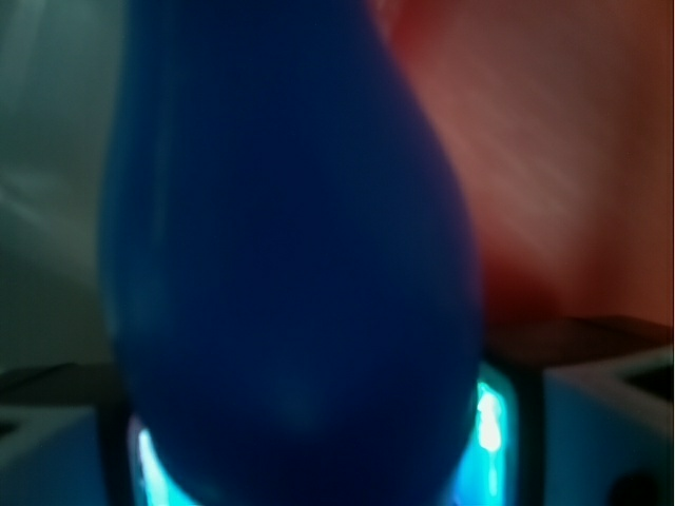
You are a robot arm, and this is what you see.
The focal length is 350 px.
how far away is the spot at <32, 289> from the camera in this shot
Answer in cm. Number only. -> 9.6
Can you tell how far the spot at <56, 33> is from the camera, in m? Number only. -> 0.076
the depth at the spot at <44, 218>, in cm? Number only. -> 9.0
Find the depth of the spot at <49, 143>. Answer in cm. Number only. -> 8.4
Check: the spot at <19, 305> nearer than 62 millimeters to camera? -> no
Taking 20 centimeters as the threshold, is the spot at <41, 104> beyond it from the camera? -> no
